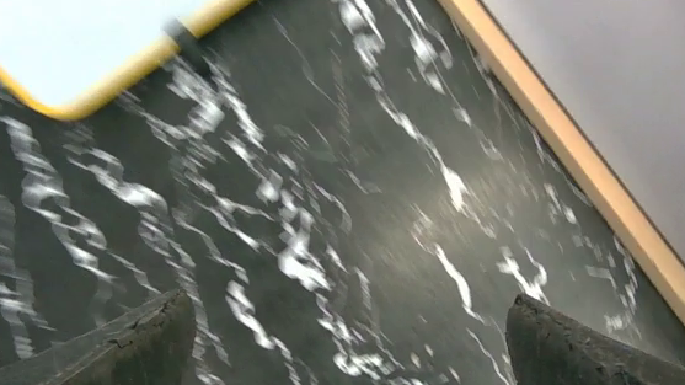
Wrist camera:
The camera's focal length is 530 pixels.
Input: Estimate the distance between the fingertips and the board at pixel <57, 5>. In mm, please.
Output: 331
